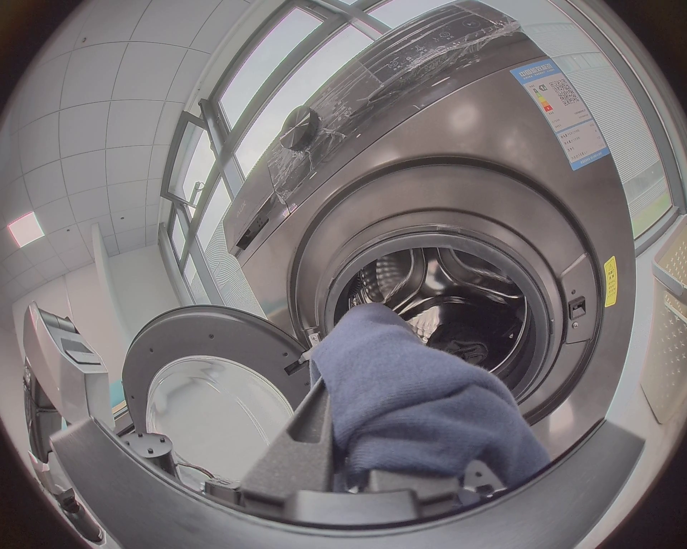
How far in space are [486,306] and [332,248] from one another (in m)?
0.439

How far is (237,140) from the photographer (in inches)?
49.19

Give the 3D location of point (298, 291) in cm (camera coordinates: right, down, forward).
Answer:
(-7.6, 2.9, 30.9)

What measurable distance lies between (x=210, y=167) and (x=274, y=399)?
7.210 feet

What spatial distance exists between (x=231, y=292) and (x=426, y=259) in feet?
7.407

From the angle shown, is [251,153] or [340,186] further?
[251,153]

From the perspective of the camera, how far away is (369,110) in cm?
15.0

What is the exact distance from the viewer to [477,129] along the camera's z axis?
0.381ft

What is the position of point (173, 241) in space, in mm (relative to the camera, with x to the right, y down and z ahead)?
(-3252, -621, 2735)

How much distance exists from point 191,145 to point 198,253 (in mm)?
1470

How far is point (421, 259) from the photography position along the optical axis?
45.5 centimetres

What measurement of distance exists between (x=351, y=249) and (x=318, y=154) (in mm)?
122

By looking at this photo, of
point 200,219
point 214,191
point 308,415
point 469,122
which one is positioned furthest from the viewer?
point 200,219

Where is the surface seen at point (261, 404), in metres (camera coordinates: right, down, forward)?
(-0.130, 0.206, 0.240)

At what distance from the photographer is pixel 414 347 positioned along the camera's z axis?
7.6 cm

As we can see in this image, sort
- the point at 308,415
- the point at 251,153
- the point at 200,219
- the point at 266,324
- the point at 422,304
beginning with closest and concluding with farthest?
the point at 308,415 → the point at 266,324 → the point at 422,304 → the point at 251,153 → the point at 200,219

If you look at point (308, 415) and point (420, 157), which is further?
point (420, 157)

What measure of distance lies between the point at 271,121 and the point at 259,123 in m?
0.151

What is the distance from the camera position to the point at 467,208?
154 mm

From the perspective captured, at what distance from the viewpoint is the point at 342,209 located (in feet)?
0.714

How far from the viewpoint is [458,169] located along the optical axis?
0.466 ft

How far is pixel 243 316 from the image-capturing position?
287mm
